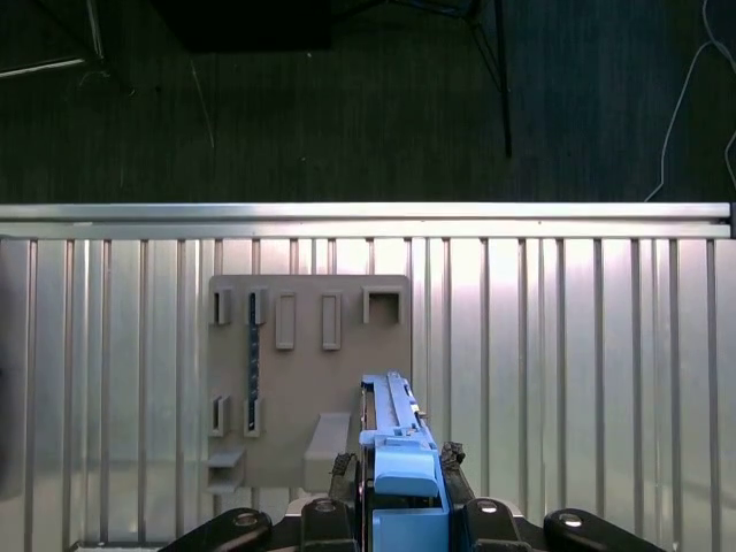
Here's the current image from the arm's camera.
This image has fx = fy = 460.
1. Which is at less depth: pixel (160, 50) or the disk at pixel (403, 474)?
That's the disk at pixel (403, 474).
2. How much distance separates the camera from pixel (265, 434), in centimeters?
Its depth is about 45.8cm.
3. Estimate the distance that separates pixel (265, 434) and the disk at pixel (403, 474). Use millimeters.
Roughly 369mm.
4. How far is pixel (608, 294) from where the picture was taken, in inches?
Approximately 18.5in.
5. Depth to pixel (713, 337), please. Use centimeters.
Depth: 46.7cm.
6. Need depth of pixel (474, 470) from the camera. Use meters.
Somewhere near 0.465m.
